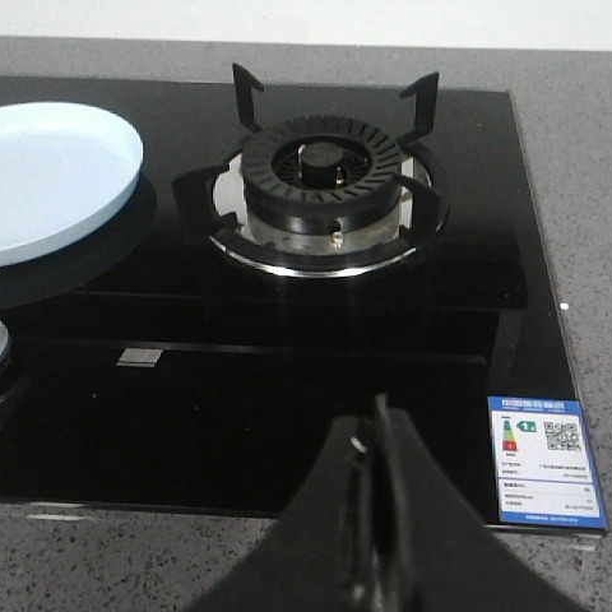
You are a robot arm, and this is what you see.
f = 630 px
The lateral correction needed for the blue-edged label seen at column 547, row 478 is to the right.
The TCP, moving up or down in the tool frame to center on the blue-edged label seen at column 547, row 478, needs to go 111 millimeters down.
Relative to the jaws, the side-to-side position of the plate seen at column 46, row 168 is 238 millimeters to the left.
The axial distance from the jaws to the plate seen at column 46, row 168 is 371 millimeters.
